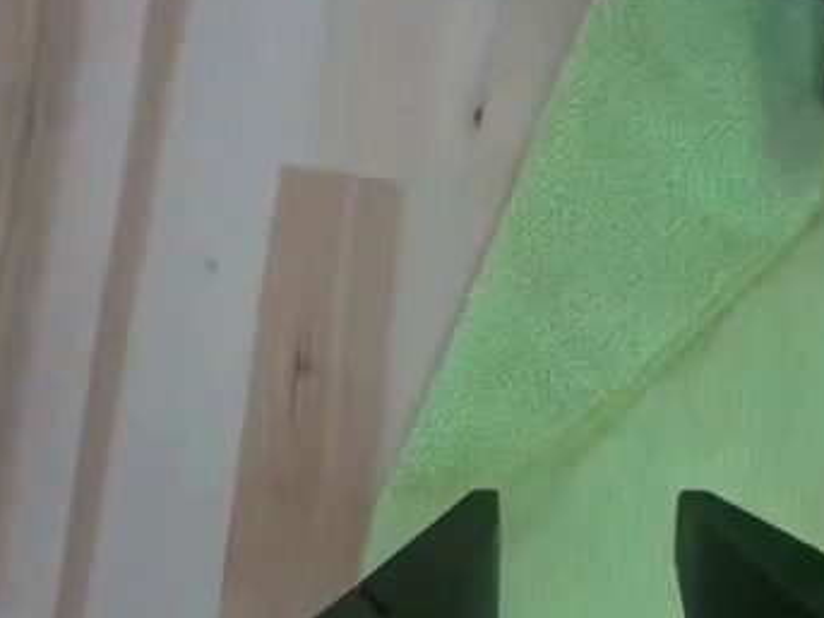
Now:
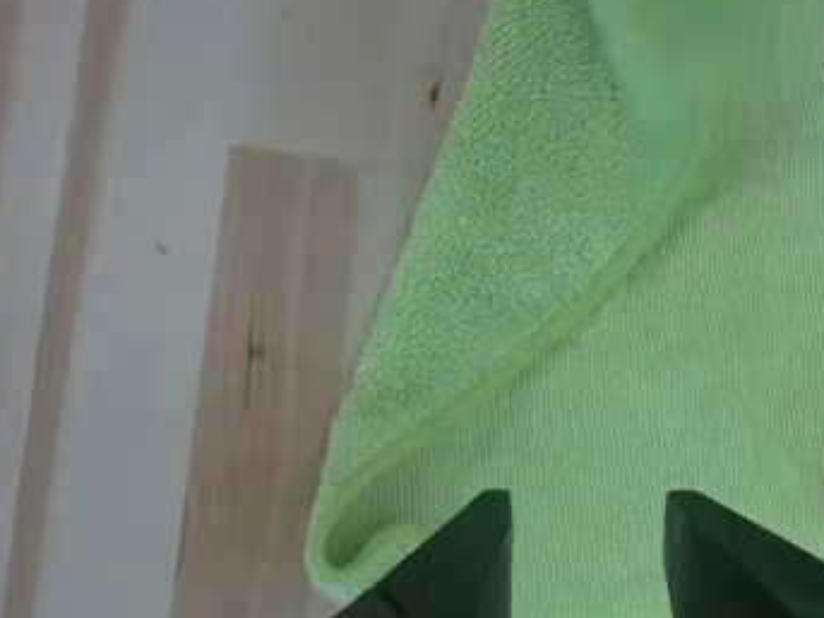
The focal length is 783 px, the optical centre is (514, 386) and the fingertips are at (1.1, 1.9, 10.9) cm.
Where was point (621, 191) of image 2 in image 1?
[672, 282]
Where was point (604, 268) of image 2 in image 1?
[651, 357]
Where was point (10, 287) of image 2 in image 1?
[67, 300]
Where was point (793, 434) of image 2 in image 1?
out of view
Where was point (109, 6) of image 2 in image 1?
[166, 26]
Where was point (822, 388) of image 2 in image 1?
out of view
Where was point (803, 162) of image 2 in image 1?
out of view
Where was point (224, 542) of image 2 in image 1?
[268, 558]
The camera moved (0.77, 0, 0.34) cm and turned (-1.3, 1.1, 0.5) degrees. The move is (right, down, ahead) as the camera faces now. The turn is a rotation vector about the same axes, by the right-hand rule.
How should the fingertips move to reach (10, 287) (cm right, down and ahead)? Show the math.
In image 1: (67, 300)
Lens distortion: small
With the camera's turn undone = (67, 300) rotated by (1.3, -1.1, -0.5) degrees = (45, 285)
Disparity in x = 45 - 10 = 35 px
Pixels from centre = 45 - 514 = -469 px
Depth = (focal length * move right - pixels from centre * move ahead) / disparity = (783 * 0.77 - (-469) * 0.34) / 35 = (602.91 - (-159.46)) / 35 = 762.37 / 35 = 21.8 cm
Right of the camera: about -14.2 cm
Down from the camera: about -2.8 cm
From the fingertips = (right, down, depth) - fingertips = (-14.2, -2.8, 21.8) - (1.1, 1.9, 10.9) = (-15.3, -4.7, 10.9) cm
Would closing now pinch that exact spot? no
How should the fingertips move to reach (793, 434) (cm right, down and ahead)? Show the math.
In image 1: out of view, so can't triangulate
Depth by eye: about 25.7 cm
Right of the camera = (x - centre x) * depth / focal length = (793 - 514) * 25.7 / 783 = 9.2 cm
Down from the camera = (y - centre y) * depth / focal length = (434 - 386) * 25.7 / 783 = 1.6 cm
From the fingertips = (right, down, depth) - fingertips = (9.2, 1.6, 25.7) - (1.1, 1.9, 10.9) = (8.1, -0.3, 14.8) cm
Would closing now pinch that exact spot? no
